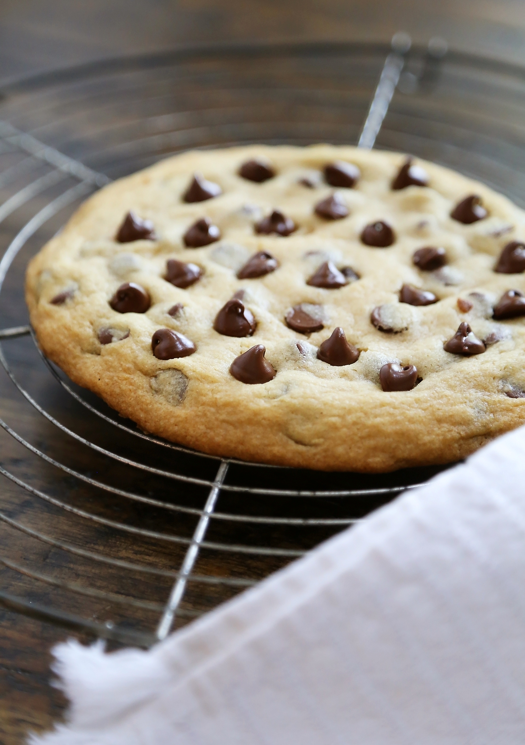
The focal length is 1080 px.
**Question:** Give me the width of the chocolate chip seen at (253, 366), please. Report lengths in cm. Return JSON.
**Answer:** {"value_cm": 1.0}

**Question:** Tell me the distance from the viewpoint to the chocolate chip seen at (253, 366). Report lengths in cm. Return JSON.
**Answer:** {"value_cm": 25.0}

